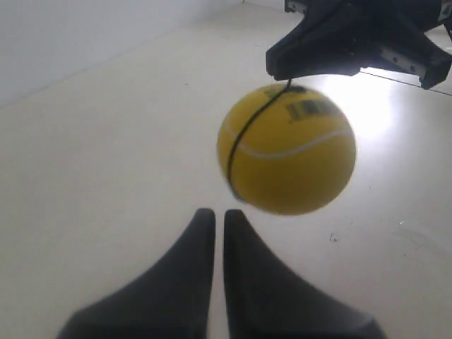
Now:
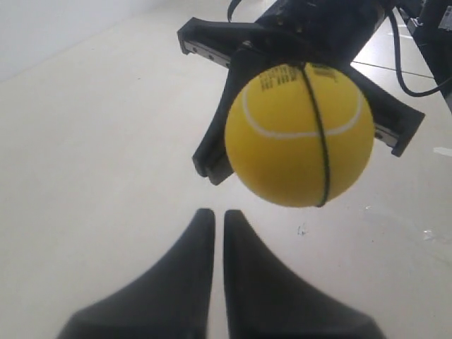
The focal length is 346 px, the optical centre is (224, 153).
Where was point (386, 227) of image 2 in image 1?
[419, 243]
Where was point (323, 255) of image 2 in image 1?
[352, 263]
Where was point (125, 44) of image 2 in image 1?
[176, 51]
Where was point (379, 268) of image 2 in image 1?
[408, 282]
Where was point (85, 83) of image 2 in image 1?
[139, 85]
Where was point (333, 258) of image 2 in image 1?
[363, 267]
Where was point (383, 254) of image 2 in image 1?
[413, 269]
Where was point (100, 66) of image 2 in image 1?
[153, 70]
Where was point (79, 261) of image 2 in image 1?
[127, 242]
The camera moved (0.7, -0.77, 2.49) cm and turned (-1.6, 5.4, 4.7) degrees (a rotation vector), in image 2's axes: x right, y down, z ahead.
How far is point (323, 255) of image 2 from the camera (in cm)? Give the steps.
Match in image 1: (352, 263)
Lens distortion: small
With the camera's turn undone = (352, 263) rotated by (1.6, -5.4, -4.7) degrees = (323, 240)
Parallax in y = 240 - 255 = -15 px
Pixels from centre = 240 - 153 = 87 px
Depth = (focal length · move down - pixels from centre · move ahead) / parallax = (346 · (-0.77) - 87 · 2.49) / (-15) = (-266.42 - 216.63) / (-15) = -483.05 / (-15) = 32.2 cm
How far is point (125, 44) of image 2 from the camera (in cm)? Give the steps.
Match in image 1: (176, 51)
Lens distortion: small
With the camera's turn undone = (176, 51) rotated by (1.6, -5.4, -4.7) degrees = (133, 44)
Parallax in x = 133 - 125 = 8 px, too small to triangulate
Depth by eye ≈ 70.0 cm
